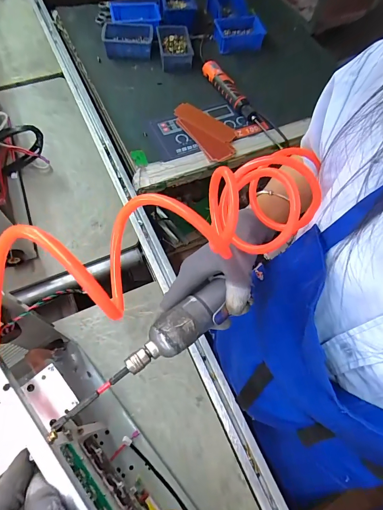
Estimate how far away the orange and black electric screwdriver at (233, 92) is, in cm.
89.3
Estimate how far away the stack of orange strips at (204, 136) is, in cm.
83.7
